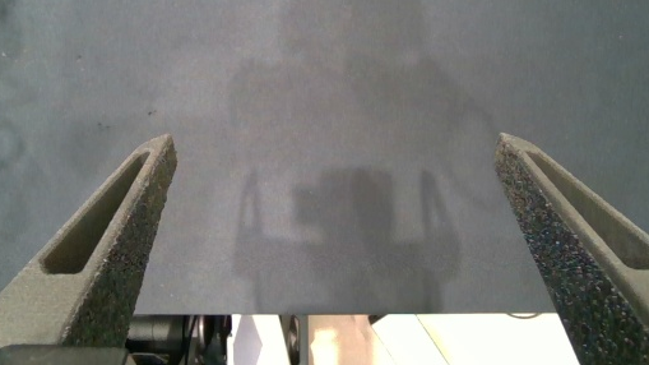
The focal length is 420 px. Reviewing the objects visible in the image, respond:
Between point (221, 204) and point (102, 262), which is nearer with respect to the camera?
point (102, 262)

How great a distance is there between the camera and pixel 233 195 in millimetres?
247

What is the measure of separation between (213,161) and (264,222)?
1.89 inches

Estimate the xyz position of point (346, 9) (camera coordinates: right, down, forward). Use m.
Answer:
(0.013, -0.102, 0.243)

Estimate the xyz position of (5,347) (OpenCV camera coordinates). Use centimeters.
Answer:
(-4.8, 2.5, 6.0)

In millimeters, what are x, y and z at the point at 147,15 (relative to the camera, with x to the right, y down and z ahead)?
(-109, -102, 243)

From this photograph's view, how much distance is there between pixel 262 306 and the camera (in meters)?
0.250

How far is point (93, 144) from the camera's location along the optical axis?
24.6 centimetres

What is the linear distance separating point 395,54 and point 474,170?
82mm

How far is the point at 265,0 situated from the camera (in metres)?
0.242

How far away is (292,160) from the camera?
0.246 m

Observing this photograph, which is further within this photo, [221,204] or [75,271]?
[221,204]

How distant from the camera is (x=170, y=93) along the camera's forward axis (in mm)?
245

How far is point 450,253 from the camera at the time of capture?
0.815 feet

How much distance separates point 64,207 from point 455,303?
245mm

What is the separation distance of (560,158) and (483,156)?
0.129 feet

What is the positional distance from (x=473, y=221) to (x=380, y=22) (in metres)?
0.129

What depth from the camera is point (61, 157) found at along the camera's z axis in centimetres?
24.7

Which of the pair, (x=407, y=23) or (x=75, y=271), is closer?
(x=75, y=271)

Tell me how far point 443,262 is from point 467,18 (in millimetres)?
143

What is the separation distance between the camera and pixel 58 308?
0.222 ft
